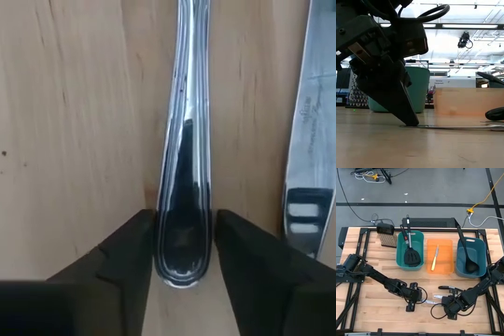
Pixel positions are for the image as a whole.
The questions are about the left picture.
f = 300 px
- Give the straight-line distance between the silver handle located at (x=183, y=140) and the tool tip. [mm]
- I estimate 35 mm.
